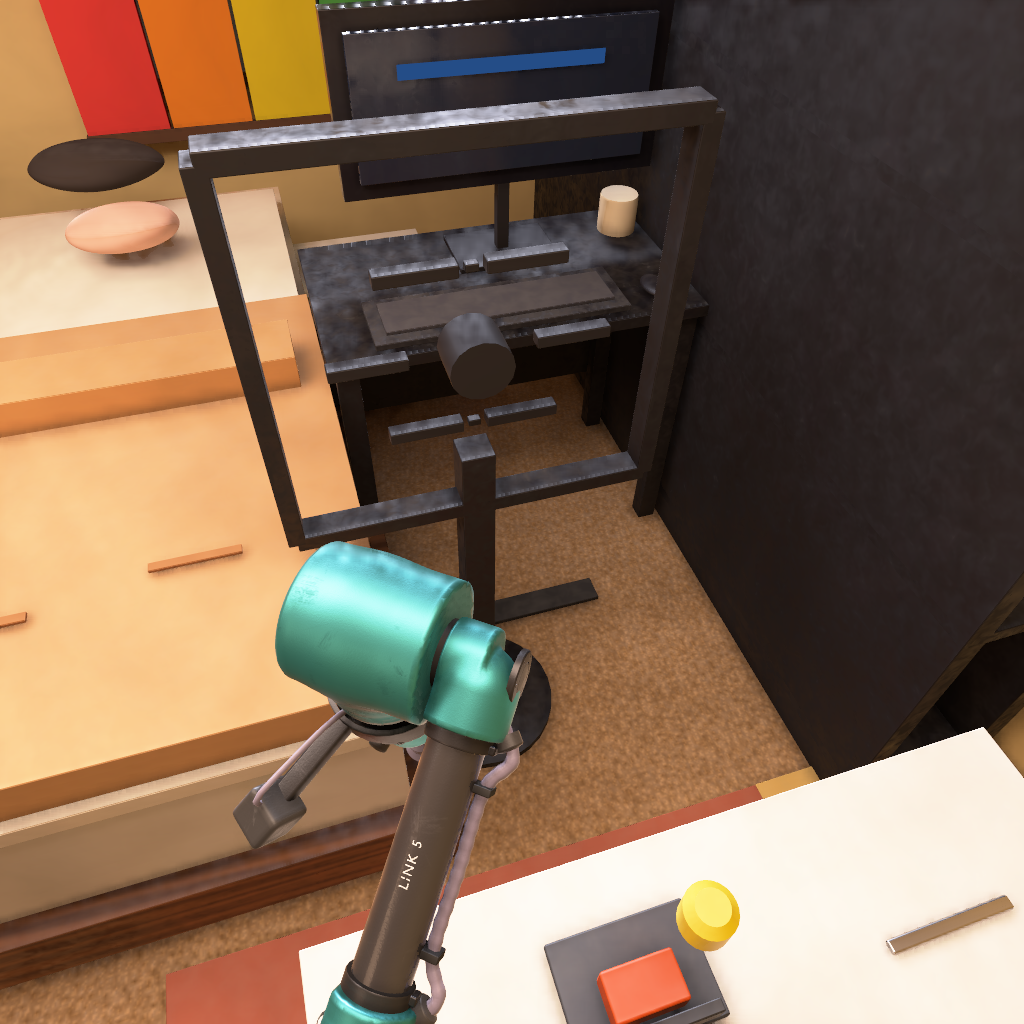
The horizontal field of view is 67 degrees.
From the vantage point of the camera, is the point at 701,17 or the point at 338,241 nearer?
the point at 701,17

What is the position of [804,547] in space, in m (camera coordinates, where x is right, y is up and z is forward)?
(0.629, -0.076, 1.673)

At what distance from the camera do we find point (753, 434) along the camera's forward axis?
1.77 meters

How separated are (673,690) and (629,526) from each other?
56.0 cm

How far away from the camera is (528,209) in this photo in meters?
3.23

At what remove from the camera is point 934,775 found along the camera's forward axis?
1.09 metres

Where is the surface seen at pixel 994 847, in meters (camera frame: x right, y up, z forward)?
(0.639, -0.444, 1.029)

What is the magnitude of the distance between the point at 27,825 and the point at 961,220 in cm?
162.7

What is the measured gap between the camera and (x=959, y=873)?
3.299 feet

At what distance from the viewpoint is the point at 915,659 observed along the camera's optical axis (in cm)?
140.9

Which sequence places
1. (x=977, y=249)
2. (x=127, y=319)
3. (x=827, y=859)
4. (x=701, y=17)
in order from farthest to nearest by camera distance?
(x=127, y=319)
(x=701, y=17)
(x=977, y=249)
(x=827, y=859)

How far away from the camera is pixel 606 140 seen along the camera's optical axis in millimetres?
1836

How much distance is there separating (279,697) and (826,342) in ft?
3.80

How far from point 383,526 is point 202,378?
23.63 inches

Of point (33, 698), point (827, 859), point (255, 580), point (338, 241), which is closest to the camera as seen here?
point (827, 859)

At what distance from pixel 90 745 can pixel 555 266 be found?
1446 millimetres

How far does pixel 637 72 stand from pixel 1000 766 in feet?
5.08

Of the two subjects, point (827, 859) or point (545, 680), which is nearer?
point (827, 859)

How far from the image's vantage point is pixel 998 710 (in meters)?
1.65

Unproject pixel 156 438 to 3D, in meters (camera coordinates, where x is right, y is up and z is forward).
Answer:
(-0.731, 0.151, 1.599)

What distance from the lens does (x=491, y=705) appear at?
0.33 metres

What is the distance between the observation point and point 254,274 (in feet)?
6.82

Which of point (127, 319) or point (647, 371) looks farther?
point (127, 319)
